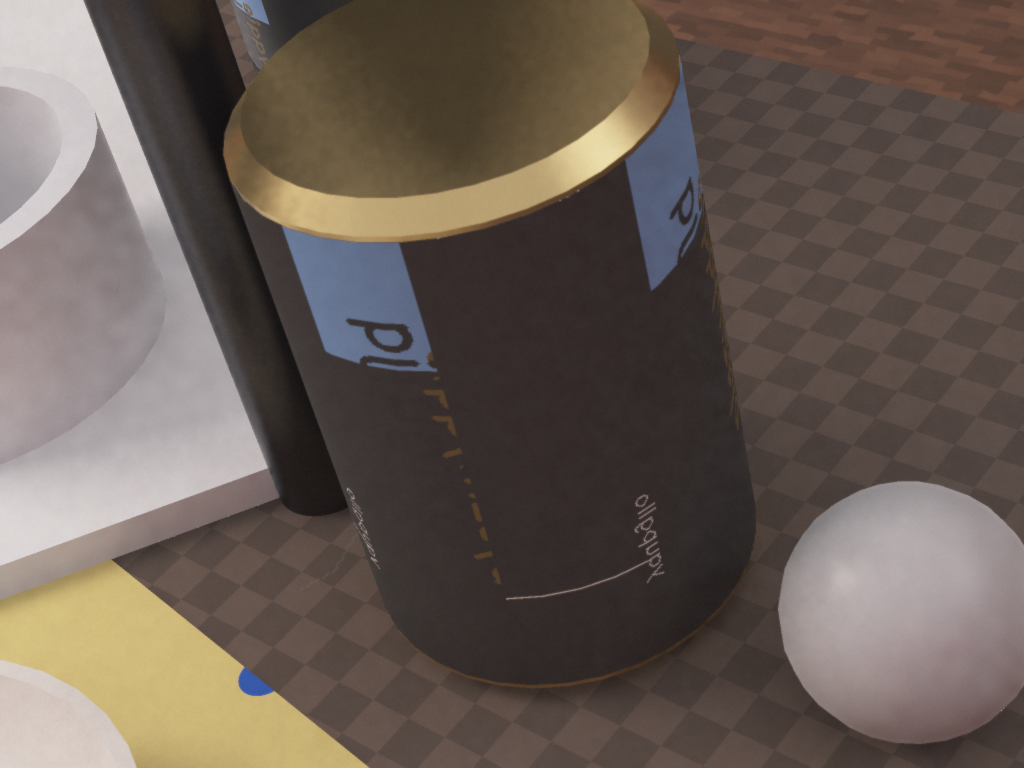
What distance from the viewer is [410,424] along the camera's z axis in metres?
0.301

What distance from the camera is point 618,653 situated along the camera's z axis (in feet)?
1.098

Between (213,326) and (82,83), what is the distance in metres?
0.194

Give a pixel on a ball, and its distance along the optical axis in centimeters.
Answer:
(907, 612), 29.2 centimeters

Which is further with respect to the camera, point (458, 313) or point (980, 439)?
point (980, 439)

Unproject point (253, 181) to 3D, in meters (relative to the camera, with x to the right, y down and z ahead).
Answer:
(-0.040, -0.031, 0.290)

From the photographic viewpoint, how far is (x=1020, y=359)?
384 mm

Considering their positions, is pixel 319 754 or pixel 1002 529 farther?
pixel 319 754

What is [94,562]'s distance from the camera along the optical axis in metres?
0.393

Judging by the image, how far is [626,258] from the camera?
0.288 metres

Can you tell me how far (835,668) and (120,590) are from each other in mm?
157

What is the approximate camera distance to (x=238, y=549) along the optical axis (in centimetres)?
38.9

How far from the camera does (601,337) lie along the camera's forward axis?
0.292m

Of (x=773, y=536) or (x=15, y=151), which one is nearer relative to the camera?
(x=773, y=536)

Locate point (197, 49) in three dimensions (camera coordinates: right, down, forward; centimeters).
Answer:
(-5.3, -5.7, 32.2)

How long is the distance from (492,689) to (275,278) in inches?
3.65

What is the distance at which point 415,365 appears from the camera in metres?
0.291
